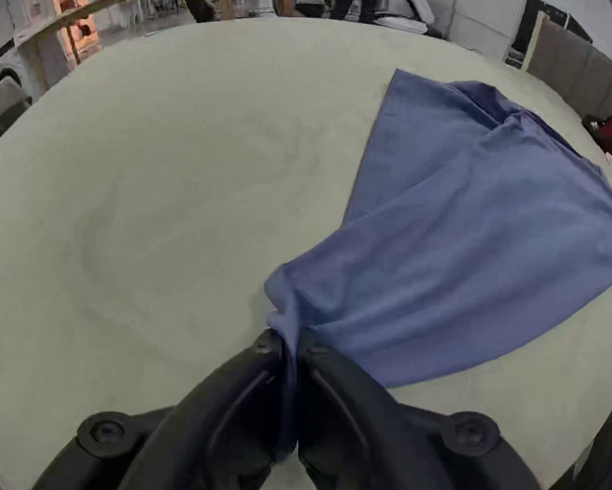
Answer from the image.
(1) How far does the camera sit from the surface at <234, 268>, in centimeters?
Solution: approximately 14.4 cm
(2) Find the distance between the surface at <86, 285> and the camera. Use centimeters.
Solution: approximately 12.5 cm
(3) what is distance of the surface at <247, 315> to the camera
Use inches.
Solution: approximately 5.1 in
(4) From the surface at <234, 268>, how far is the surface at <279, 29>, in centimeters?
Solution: approximately 67.8 cm
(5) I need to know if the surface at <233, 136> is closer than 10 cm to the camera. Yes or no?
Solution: no
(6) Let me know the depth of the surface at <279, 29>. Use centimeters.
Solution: approximately 49.4 cm
